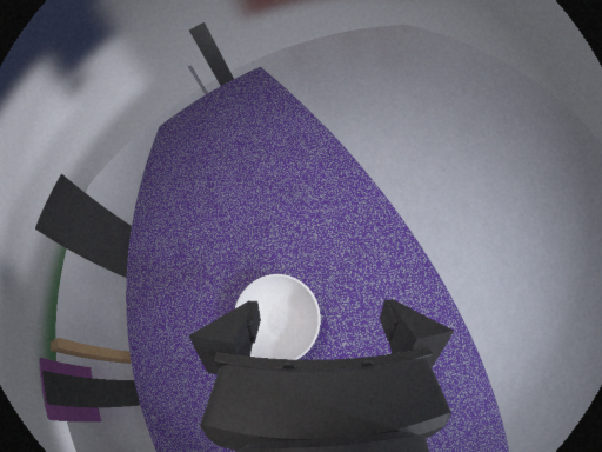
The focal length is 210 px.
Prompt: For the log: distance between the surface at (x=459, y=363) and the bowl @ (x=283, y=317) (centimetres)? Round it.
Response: roughly 30cm

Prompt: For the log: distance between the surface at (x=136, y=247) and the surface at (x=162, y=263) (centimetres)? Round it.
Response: roughly 18cm

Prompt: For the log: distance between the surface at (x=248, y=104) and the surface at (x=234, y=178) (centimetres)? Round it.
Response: roughly 42cm

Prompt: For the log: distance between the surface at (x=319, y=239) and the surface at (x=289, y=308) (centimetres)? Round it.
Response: roughly 13cm

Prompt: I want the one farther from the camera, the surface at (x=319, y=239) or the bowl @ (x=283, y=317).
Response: Probably the surface at (x=319, y=239).

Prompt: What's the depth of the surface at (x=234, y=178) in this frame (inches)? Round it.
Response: 21in or so.

